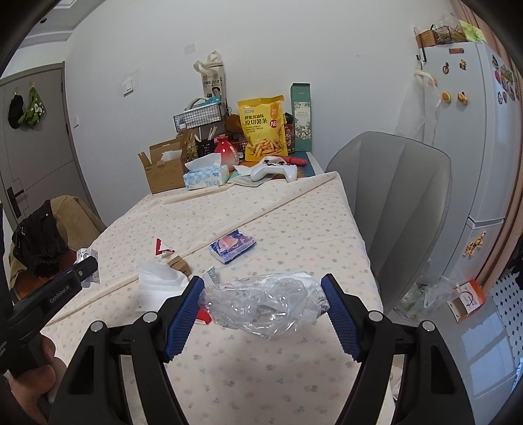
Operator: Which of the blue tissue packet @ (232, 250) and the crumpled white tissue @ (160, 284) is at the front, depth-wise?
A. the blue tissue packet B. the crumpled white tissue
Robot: B
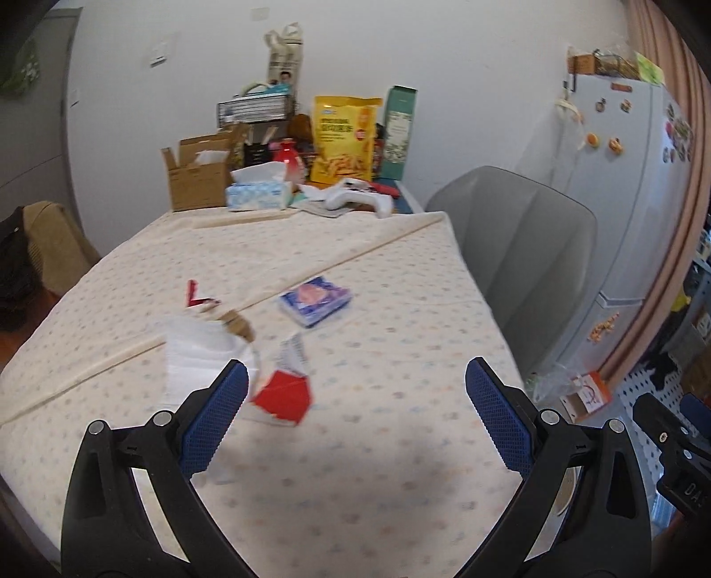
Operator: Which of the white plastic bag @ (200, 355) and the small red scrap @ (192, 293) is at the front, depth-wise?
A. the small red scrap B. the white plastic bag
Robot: B
